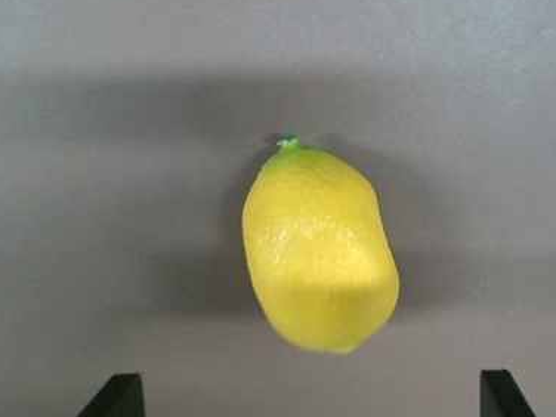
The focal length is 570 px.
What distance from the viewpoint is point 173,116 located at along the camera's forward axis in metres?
0.265

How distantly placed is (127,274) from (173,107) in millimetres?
85

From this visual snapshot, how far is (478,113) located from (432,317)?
9.9 cm

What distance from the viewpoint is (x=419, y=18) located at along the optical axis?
236 mm

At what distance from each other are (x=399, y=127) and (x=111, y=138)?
0.132m

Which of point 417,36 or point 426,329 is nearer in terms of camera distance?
point 417,36

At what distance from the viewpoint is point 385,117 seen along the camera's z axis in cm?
24.9

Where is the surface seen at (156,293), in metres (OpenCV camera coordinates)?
(-0.058, 0.041, 0.290)

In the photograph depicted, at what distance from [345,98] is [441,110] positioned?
4.3cm

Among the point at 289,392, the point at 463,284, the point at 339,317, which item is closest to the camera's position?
the point at 339,317

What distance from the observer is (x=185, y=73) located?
259 mm

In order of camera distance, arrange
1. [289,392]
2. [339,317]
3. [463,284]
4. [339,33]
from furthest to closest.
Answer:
1. [289,392]
2. [463,284]
3. [339,33]
4. [339,317]

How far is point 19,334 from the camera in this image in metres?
0.308

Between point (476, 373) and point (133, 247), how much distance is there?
177 millimetres

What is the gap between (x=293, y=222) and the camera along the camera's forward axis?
21.5 centimetres

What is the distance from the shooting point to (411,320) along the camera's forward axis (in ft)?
0.894

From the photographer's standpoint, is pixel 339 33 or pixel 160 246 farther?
pixel 160 246

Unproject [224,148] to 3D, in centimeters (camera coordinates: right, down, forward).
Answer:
(-2.4, -2.8, 26.5)

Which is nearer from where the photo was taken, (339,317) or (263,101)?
(339,317)

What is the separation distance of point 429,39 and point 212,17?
9.5 centimetres

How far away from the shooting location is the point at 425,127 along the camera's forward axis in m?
0.248

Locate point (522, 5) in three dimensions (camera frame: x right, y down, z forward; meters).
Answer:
(0.104, -0.086, 0.227)

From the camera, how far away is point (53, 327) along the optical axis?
30.3 cm
